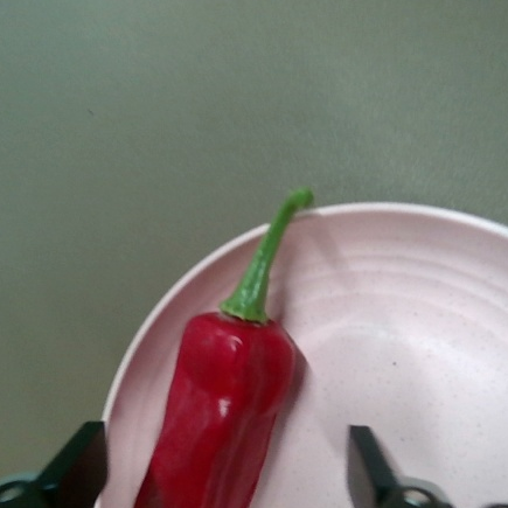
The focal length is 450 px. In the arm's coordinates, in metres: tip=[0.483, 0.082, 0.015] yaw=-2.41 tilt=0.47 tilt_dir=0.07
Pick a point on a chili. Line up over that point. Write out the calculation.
Chili: pixel (224, 408)
Going straight down, the gripper lands at: (227, 455)
Error right in the image: about 0.010 m
Error up in the image: about 0.018 m
Image right, in the arm's axes = (cos(yaw), sin(yaw)) = (cos(-2.41), sin(-2.41)) = (-0.744, -0.668)
Image up, in the arm's axes = (-sin(yaw), cos(yaw)) = (0.668, -0.744)
Move = error right * image right + error up * image up = 0.010 * (-0.744, -0.668) + 0.018 * (0.668, -0.744) = (0.005, -0.020) m
New position = tip + move = (0.483, 0.082) + (0.005, -0.020) = (0.488, 0.062) m
Distance to move = sqrt(0.005^2 + (-0.020)^2) = 0.021 m
Lined up already (within 0.02 m)? 0.021 >= 0.02, so no
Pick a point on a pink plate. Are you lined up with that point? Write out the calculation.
Pink plate: pixel (461, 349)
Going straight down, the gripper lands at: (227, 455)
Error right in the image: about 0.082 m
Error up in the image: about 0.035 m
Image right, in the arm's axes = (cos(yaw), sin(yaw)) = (cos(-2.41), sin(-2.41)) = (-0.744, -0.668)
Image up, in the arm's axes = (-sin(yaw), cos(yaw)) = (0.668, -0.744)
Move = error right * image right + error up * image up = 0.082 * (-0.744, -0.668) + 0.035 * (0.668, -0.744) = (-0.038, -0.081) m
New position = tip + move = (0.483, 0.082) + (-0.038, -0.081) = (0.445, 0.001) m
Distance to move = sqrt((-0.038)^2 + (-0.081)^2) = 0.089 m
Lined up (within 0.02 m)? 0.089 >= 0.02, so no
